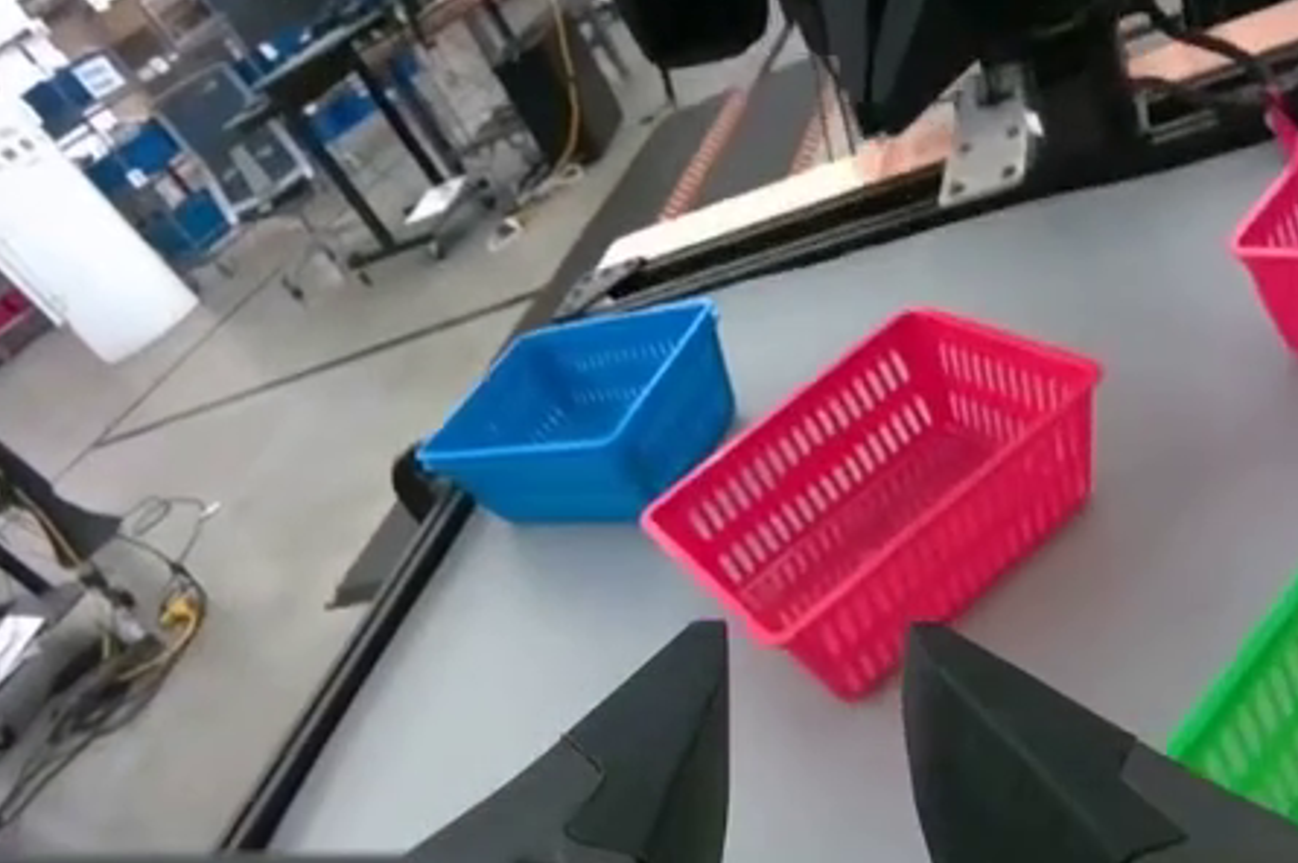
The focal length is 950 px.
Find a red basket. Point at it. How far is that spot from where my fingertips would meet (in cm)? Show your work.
Where the fingertips would meet: pixel (819, 660), depth ≈ 11.0 cm
Red basket: pixel (861, 511), depth ≈ 40.4 cm
Forward = object depth - fingertip depth = 40.4 - 11.0 = 29.4 cm
Right of the fingertips ≈ 4.6 cm
Down from the fingertips ≈ -1.2 cm
Distance = √(forward² + right² + down²) = √(29.4² + 4.6² + (-1.2)²) = 29.8 cm
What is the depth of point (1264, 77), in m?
0.483
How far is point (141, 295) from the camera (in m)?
4.698
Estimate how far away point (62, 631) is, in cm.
297.0
